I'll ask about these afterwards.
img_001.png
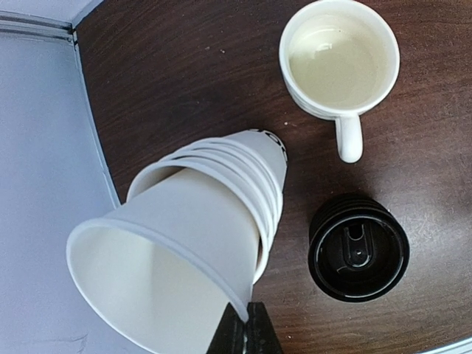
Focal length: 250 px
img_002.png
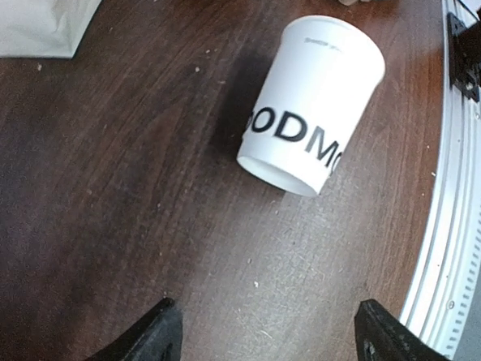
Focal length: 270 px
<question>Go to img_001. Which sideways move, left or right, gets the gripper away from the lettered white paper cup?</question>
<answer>right</answer>
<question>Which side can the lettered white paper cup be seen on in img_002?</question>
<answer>right</answer>
